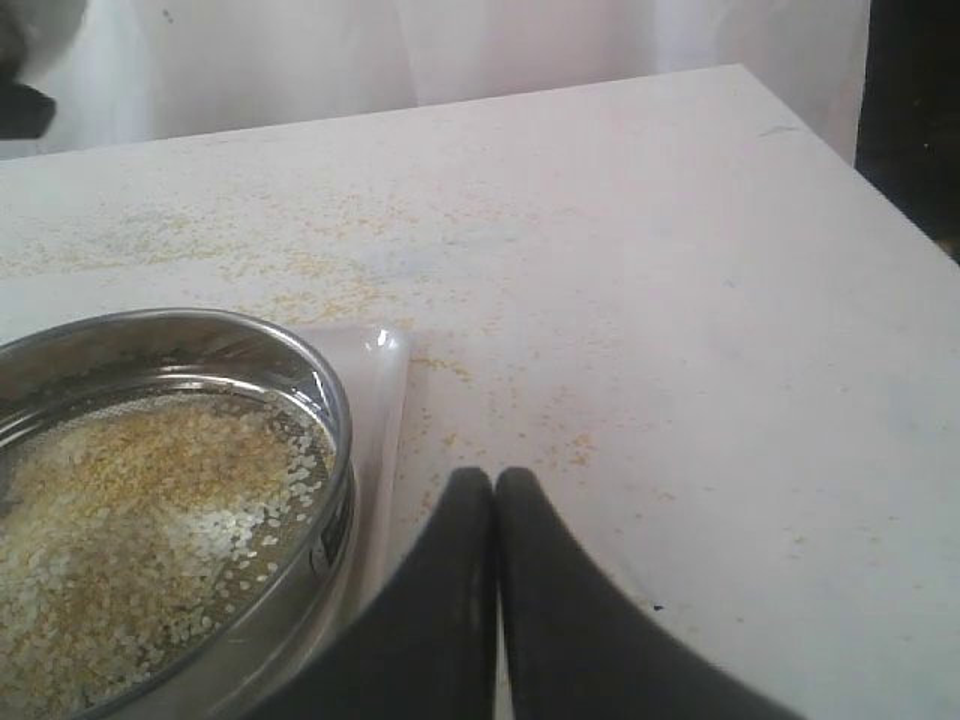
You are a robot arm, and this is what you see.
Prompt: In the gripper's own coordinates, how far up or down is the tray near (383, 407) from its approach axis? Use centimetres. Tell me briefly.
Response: Shift 9.0 centimetres down.

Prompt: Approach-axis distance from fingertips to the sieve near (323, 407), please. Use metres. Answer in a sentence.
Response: The sieve near (323, 407) lies ahead of the gripper tips, along the gripper axis, by 0.200 metres.

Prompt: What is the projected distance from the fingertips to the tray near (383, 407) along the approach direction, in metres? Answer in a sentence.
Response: Along where the gripper points, the separation between its tips and the tray near (383, 407) is 0.229 metres.

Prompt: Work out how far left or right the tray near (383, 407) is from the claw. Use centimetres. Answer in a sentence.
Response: In the left-right direction, the tray near (383, 407) is displaced from the claw by 4.6 centimetres left.

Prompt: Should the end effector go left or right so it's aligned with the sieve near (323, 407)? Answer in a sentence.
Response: To line up with the sieve near (323, 407), the gripper must shift left.

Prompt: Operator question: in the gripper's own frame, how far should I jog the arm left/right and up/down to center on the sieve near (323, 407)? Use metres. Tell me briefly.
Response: Go 0.069 metres left and 0.075 metres down.

